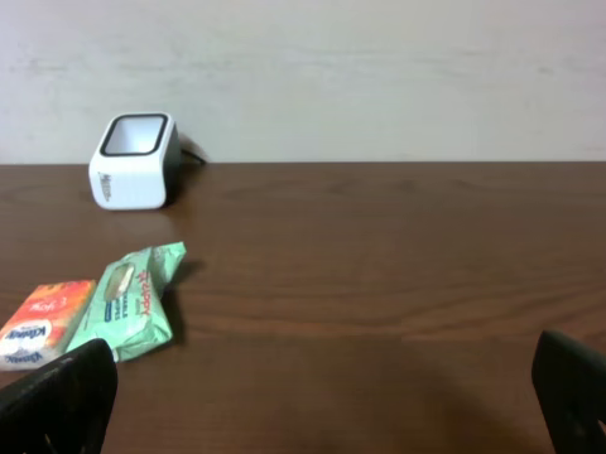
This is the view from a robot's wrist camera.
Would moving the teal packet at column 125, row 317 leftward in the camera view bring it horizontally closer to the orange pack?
yes

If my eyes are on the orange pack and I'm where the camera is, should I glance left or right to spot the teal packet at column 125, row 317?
right

